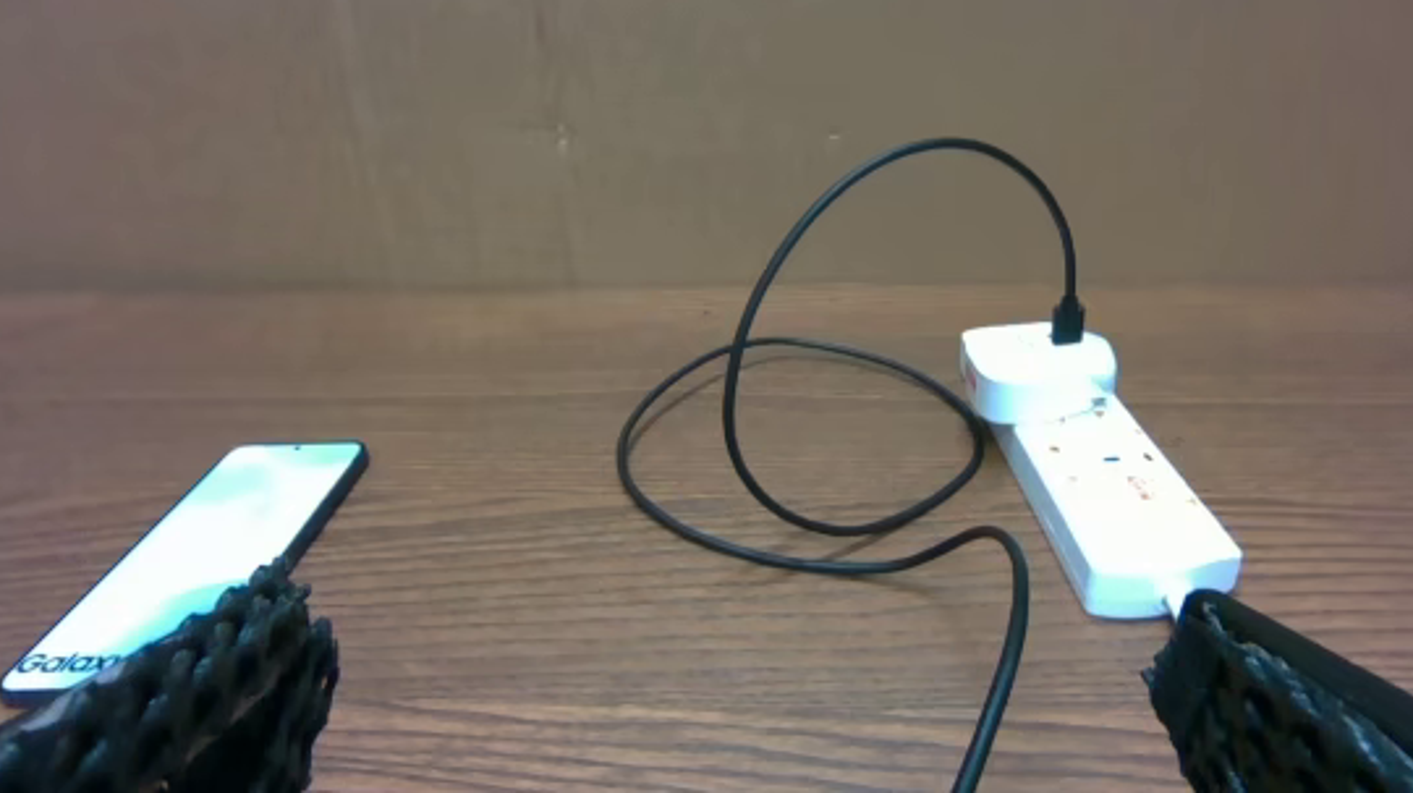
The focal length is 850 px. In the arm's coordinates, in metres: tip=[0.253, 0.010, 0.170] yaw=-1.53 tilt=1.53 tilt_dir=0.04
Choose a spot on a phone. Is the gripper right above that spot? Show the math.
Phone: pixel (252, 514)
Going straight down, the gripper lands: below the picture
Offset right in the picture ~ -0.243 m
Offset up in the picture ~ 0.240 m
Picture right, in the arm's axes = (cos(yaw), sin(yaw)) = (cos(-1.53), sin(-1.53)) = (0.041, -0.999)
Picture up, in the arm's axes = (-sin(yaw), cos(yaw)) = (0.999, 0.041)
Move = offset right * picture right + offset up * picture up = -0.243 * (0.041, -0.999) + 0.240 * (0.999, 0.041) = (0.230, 0.253) m
New position = tip + move = (0.253, 0.010) + (0.230, 0.253) = (0.483, 0.263) m
Distance to move = sqrt(0.230**2 + 0.253**2) = 0.342 m
Lined up (within 0.02 m)? 0.342 >= 0.02, so no
